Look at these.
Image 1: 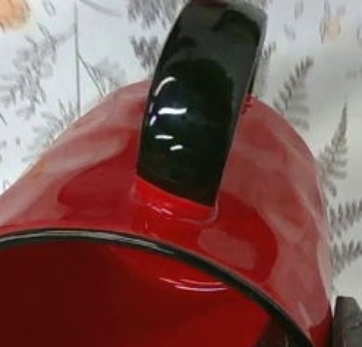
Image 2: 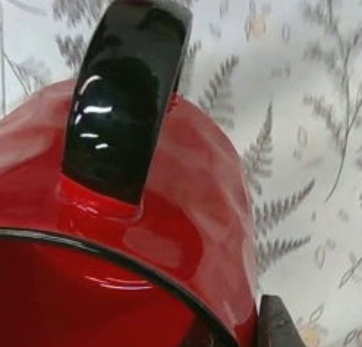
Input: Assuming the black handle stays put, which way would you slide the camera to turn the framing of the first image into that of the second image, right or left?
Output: right
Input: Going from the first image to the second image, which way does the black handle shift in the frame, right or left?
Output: left
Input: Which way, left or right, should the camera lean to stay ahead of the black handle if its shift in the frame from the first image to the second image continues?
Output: left
